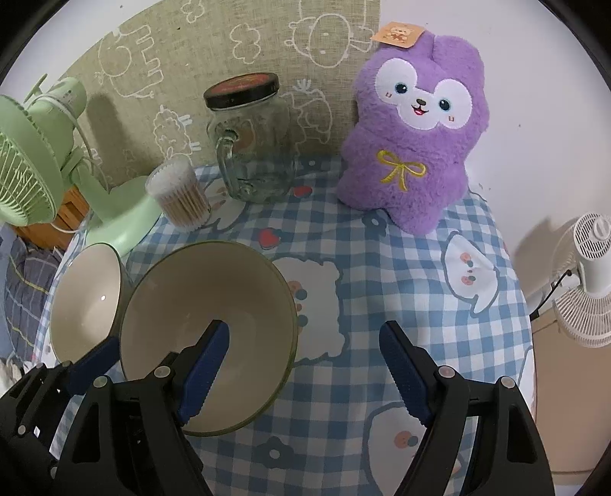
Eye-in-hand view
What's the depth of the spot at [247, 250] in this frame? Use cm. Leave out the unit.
14.9
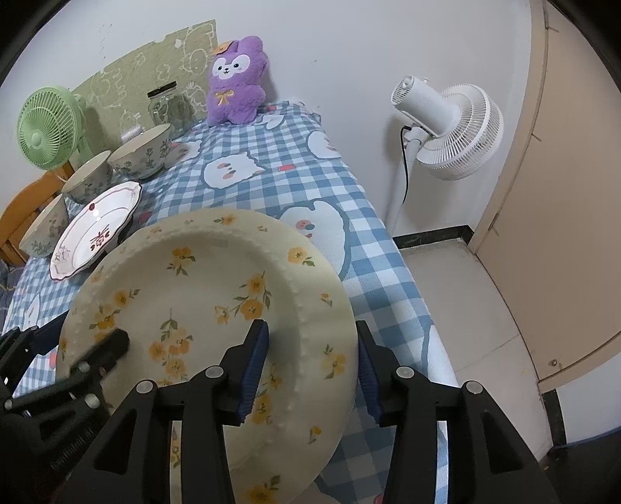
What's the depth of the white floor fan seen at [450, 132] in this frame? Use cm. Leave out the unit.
41.7
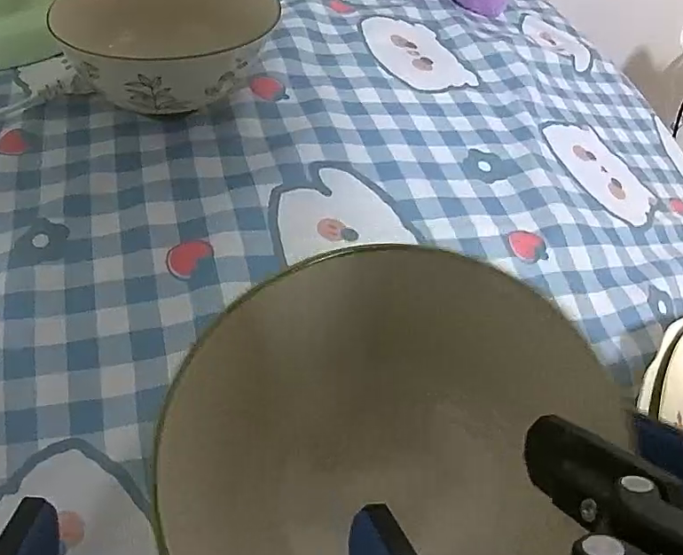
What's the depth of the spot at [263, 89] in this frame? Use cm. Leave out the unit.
33.4
